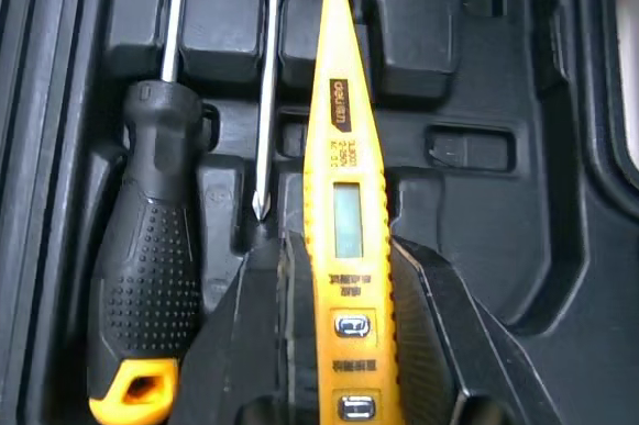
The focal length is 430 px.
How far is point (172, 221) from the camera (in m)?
0.110
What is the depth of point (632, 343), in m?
0.113
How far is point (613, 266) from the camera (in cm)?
11.9
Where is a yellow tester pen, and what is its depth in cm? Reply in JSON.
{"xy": [346, 210], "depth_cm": 9.3}
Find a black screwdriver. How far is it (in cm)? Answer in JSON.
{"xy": [143, 281], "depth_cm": 10.4}
